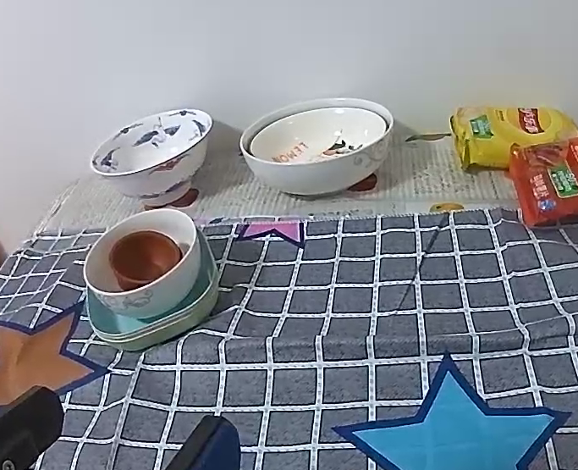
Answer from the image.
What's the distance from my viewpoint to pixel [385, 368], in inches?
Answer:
Approximately 16.2 inches
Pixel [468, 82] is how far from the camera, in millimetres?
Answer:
Approximately 697 millimetres
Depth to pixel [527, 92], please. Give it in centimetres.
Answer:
Approximately 68.7 centimetres
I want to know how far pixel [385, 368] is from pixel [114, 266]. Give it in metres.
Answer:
Approximately 0.277 metres
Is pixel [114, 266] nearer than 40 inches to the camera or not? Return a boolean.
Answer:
True
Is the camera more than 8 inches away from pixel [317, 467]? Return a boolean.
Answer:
True
